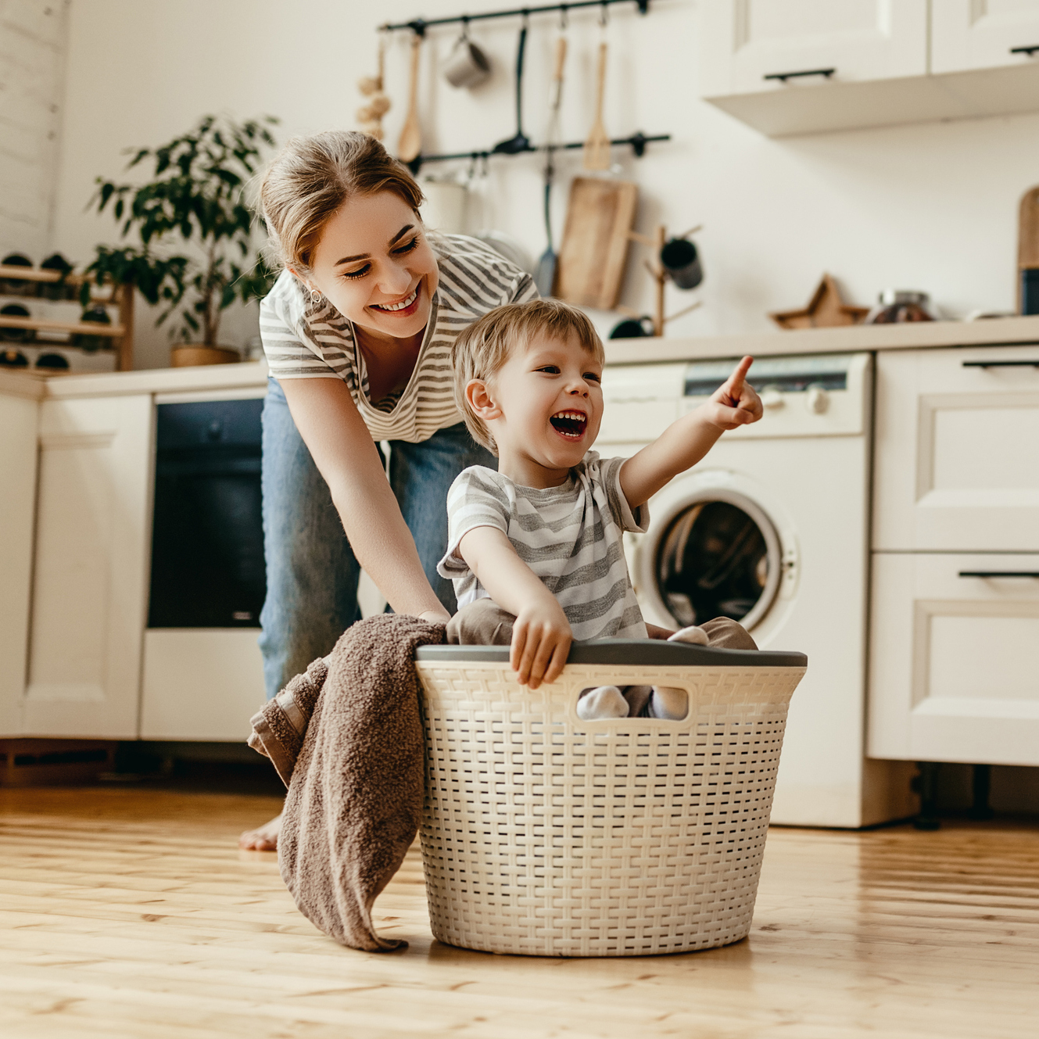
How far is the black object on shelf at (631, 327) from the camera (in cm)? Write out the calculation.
Opposite edges: (608, 334), (654, 330)
Real size ≈ 8.9 cm
Apparent size = √((654 - 608)² + (334 - 330)²) = 46 px
Focal length ≈ 1300 px
Depth = focal length × real size / apparent size = 1300 × 8.9 / 46 = 251.5 cm
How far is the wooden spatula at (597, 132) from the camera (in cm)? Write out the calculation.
Opposite edges: (601, 42), (600, 171)
Real size ≈ 28.0 cm
Apparent size = √((601 - 600)² + (171 - 42)²) = 129 px
Depth = focal length × real size / apparent size = 1300 × 28.0 / 129 = 282.2 cm
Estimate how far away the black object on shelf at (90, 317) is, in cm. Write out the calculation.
Opposite edges: (95, 304), (94, 351)
Real size ≈ 10.9 cm
Apparent size = √((95 - 94)² + (351 - 304)²) = 47 px
Depth = focal length × real size / apparent size = 1300 × 10.9 / 47 = 301.5 cm
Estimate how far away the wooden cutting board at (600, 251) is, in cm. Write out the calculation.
Opposite edges: (606, 179), (584, 305)
Real size ≈ 28.0 cm
Apparent size = √((606 - 584)² + (305 - 179)²) = 128 px
Depth = focal length × real size / apparent size = 1300 × 28.0 / 128 = 284.4 cm
